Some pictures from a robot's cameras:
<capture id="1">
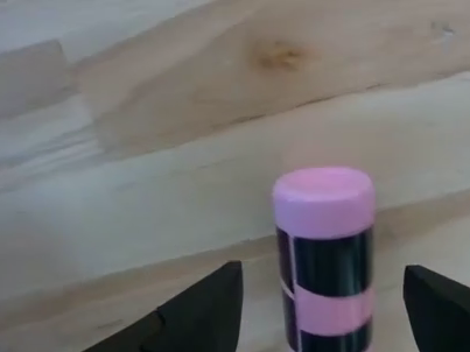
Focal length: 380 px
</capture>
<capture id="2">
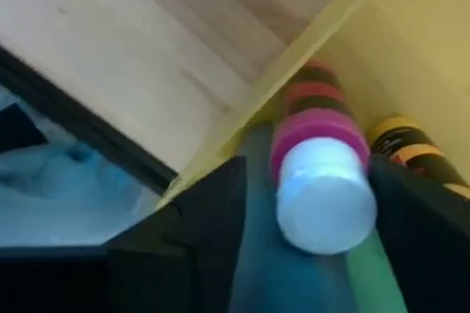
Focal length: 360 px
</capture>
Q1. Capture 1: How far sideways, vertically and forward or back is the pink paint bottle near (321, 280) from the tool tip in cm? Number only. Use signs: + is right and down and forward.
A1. [0.0, 0.7, 1.1]

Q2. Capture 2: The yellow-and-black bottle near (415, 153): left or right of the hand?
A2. right

